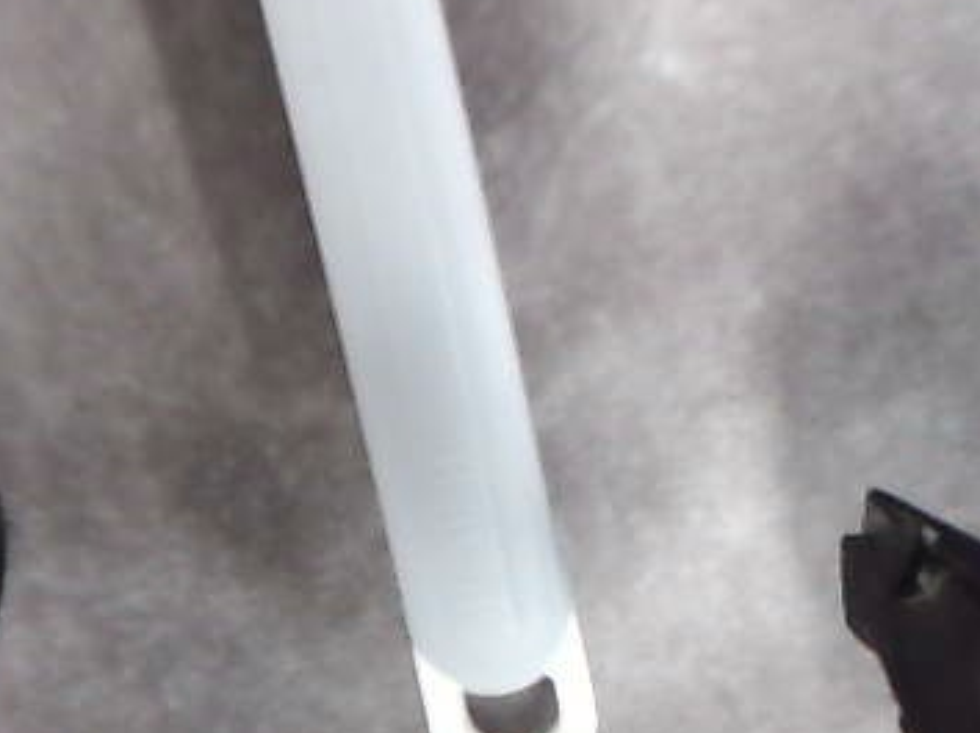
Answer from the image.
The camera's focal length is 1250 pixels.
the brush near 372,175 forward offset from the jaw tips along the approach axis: 0.013 m
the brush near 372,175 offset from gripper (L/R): Left 0.006 m
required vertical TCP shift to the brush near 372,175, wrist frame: Up 0.036 m
